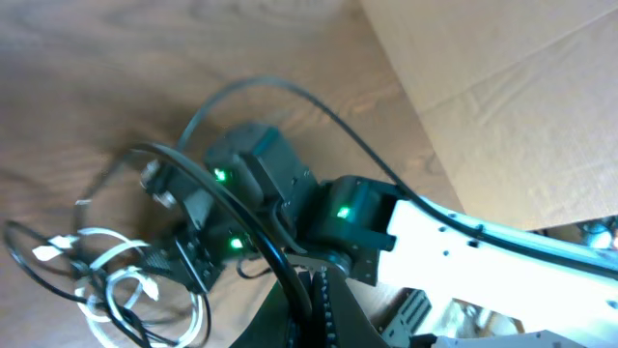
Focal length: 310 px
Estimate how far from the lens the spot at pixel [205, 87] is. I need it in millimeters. The camera is 514 mm from the spot at pixel [205, 87].
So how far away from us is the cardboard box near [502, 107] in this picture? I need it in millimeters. Roughly 773 mm.
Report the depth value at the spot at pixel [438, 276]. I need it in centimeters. Close to 22.5 cm.
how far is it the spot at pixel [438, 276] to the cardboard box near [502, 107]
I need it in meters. 0.709 m or so.
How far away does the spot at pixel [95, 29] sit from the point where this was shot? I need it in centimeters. 43.2 cm.
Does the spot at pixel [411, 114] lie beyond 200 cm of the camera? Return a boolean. False
